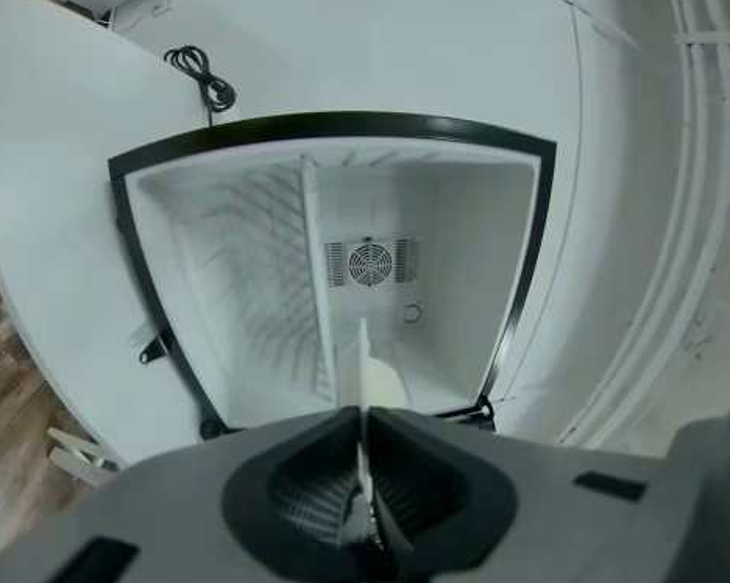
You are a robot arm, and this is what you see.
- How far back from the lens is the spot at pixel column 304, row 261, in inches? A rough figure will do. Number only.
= 17
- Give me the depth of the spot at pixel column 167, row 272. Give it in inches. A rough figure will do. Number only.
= 9
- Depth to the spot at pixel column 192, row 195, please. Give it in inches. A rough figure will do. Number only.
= 10
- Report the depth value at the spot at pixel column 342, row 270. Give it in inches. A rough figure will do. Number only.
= 17
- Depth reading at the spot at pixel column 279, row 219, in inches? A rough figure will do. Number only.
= 15
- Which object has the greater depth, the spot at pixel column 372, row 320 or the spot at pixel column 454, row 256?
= spot at pixel column 372, row 320
